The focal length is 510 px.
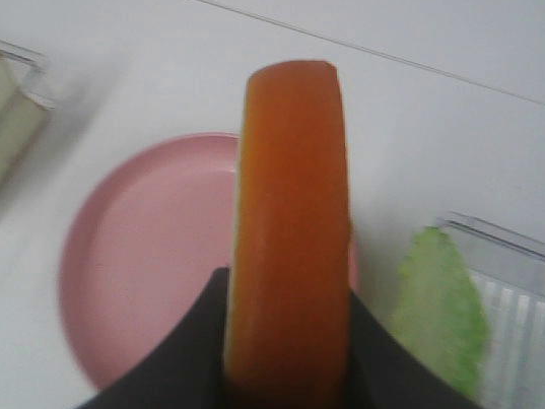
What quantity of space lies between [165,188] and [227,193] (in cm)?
4.8

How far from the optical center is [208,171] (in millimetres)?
398

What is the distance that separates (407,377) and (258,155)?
4.1 centimetres

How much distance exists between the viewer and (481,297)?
1.175 feet

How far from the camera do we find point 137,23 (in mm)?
469

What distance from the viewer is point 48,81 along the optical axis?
0.448 meters

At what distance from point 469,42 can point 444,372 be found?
281 mm

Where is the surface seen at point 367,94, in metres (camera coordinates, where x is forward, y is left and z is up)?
(0.426, -0.081, 0.093)

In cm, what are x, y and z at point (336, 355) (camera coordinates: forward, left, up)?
(7.9, -1.0, -2.3)

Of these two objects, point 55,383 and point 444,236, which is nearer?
point 444,236

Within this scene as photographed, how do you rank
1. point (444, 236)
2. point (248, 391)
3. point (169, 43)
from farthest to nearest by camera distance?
1. point (169, 43)
2. point (444, 236)
3. point (248, 391)

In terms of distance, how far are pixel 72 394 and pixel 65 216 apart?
0.424 ft

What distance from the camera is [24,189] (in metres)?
0.408

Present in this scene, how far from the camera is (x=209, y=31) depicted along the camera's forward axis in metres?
0.460

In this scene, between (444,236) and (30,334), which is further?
(30,334)

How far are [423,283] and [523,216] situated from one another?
12.6cm

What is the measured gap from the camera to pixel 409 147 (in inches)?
15.95

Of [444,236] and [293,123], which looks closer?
[293,123]

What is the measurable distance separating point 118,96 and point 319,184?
0.394 metres

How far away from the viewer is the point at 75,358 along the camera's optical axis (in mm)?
325

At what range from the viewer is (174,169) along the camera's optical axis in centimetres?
39.8

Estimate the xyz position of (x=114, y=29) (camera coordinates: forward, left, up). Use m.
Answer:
(0.467, 0.147, 0.163)

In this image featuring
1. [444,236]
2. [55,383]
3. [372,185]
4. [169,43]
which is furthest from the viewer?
[169,43]
